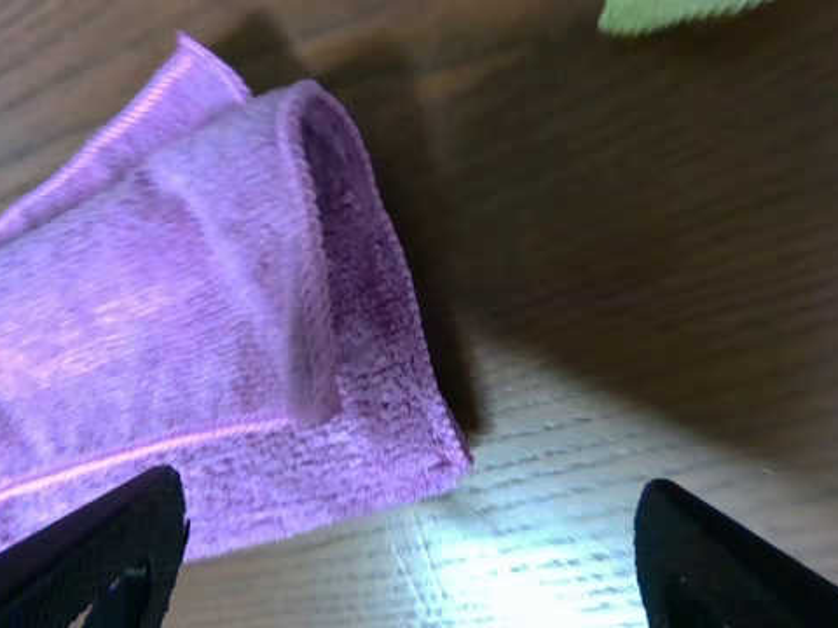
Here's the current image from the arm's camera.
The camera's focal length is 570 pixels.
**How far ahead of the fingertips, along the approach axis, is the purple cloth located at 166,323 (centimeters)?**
5.7

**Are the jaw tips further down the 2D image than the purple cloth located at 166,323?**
Yes.

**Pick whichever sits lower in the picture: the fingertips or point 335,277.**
The fingertips.

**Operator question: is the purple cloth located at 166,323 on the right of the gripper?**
No.

